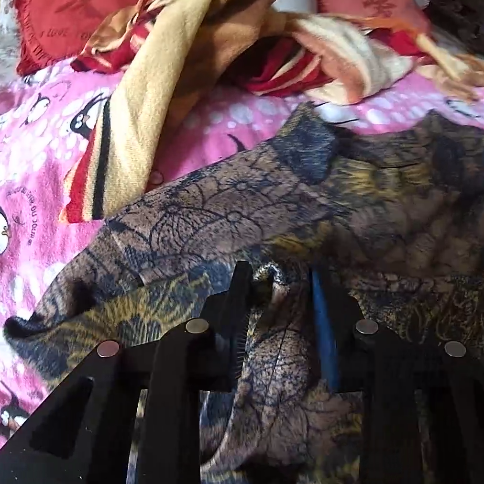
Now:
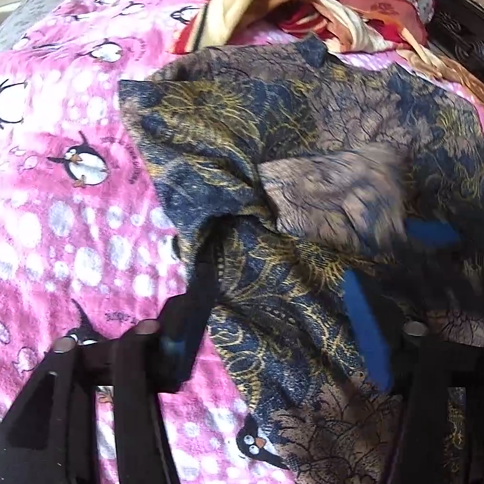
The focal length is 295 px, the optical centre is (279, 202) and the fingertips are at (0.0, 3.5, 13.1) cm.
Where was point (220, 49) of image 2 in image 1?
[130, 223]
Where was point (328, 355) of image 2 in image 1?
out of view
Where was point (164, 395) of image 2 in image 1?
out of view
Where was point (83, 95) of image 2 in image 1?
out of view
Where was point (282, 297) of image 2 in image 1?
out of view
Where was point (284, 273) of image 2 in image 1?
out of view
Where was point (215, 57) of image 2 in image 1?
[124, 247]
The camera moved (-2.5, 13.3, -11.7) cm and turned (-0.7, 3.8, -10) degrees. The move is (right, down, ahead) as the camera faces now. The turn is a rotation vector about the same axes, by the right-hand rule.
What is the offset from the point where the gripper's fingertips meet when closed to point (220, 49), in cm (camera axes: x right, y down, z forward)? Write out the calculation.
Match in image 1: (130, 223)
Lens distortion: too large to triangulate
Estimated depth ~ 23.5 cm
Right of the camera ~ -5.3 cm
Down from the camera ~ -13.7 cm
Offset = (right, down, depth) - fingertips = (-5.3, -13.7, 23.5) - (0.0, 3.5, 13.1) = (-5.3, -17.2, 10.4) cm
Would the fingertips close on that exact spot? no
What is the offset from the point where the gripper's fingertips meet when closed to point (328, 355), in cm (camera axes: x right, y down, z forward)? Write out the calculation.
Match in image 1: out of view, so can't triangulate
Estimated depth ~ 17.4 cm
Right of the camera ~ 3.2 cm
Down from the camera ~ 10.1 cm
Offset = (right, down, depth) - fingertips = (3.2, 10.1, 17.4) - (0.0, 3.5, 13.1) = (3.2, 6.6, 4.3) cm
Would the fingertips close on that exact spot? no
